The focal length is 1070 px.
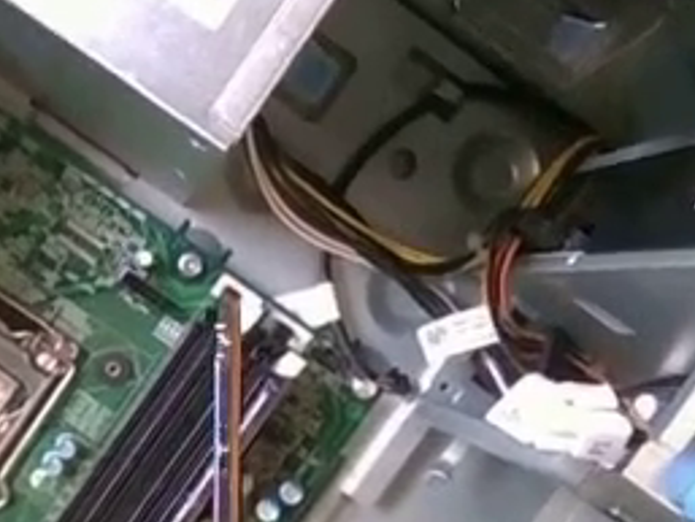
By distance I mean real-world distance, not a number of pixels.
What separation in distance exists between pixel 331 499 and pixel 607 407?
139 millimetres

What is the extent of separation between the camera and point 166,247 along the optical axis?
1.169ft

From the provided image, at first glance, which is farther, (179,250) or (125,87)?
(179,250)

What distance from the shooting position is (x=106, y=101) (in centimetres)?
25.6

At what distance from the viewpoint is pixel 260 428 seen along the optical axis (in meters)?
0.356

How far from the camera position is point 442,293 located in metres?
0.375

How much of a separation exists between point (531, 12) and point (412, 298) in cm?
14.9

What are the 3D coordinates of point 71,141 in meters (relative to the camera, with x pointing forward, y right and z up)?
(0.353, -0.092, 0.040)

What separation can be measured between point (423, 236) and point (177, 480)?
11.9 centimetres

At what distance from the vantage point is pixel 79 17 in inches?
8.38

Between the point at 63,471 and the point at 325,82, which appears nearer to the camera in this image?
the point at 63,471

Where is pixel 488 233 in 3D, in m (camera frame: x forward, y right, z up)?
(0.353, 0.043, 0.008)

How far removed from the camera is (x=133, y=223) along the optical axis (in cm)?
35.4

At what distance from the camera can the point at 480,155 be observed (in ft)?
1.279

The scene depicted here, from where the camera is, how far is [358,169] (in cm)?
37.8

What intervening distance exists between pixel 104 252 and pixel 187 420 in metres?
0.062

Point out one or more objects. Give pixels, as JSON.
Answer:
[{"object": "ram", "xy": [228, 504]}]

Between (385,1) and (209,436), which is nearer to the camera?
(209,436)
